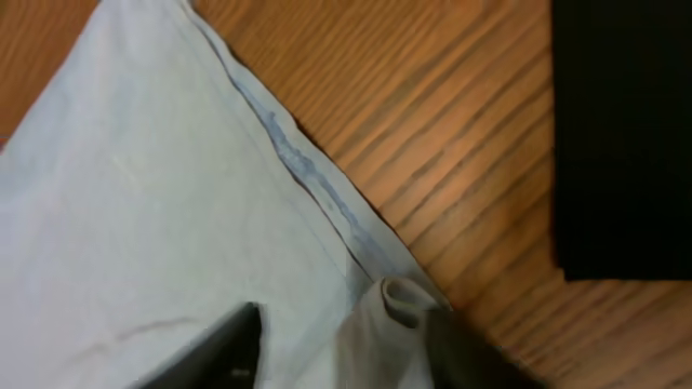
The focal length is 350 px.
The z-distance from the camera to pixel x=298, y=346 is 0.161 metres.
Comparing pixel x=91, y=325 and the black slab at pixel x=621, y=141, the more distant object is pixel x=91, y=325.
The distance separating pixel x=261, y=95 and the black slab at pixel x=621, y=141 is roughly 0.147 metres.
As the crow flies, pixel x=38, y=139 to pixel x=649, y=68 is 0.324 metres.
